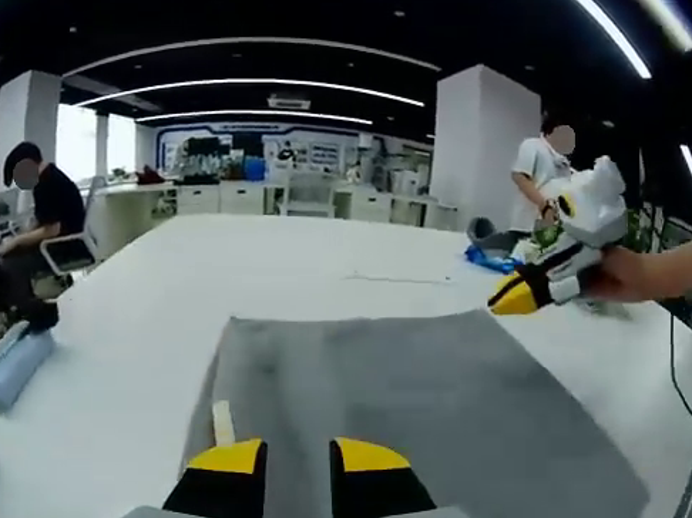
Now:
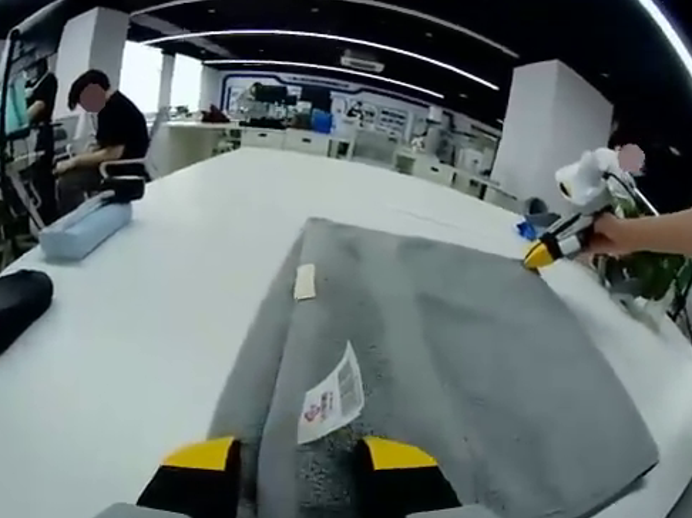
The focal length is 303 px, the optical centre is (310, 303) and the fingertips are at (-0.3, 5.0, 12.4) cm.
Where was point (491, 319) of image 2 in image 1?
[440, 401]
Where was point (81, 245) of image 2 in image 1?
[7, 390]
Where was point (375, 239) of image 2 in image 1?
[299, 337]
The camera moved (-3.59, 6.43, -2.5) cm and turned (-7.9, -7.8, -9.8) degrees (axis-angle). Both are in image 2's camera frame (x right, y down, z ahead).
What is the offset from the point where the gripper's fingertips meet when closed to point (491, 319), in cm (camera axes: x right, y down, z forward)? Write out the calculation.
Match in image 1: (440, 401)
Lens distortion: too large to triangulate
Estimated depth ≈ 22.3 cm
Right of the camera ≈ 15.3 cm
Down from the camera ≈ 1.3 cm
From the fingertips = (right, down, depth) - fingertips = (15.3, 1.3, 22.3) - (-0.3, 5.0, 12.4) = (15.6, -3.7, 9.9) cm
Between the fingers? no
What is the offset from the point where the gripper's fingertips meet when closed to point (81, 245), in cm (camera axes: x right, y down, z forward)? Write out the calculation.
Match in image 1: (7, 390)
Lens distortion: too large to triangulate
Estimated depth ≈ 22.4 cm
Right of the camera ≈ -21.9 cm
Down from the camera ≈ -5.6 cm
From the fingertips = (right, down, depth) - fingertips = (-21.9, -5.6, 22.4) - (-0.3, 5.0, 12.4) = (-21.6, -10.6, 10.0) cm
Between the fingers? no
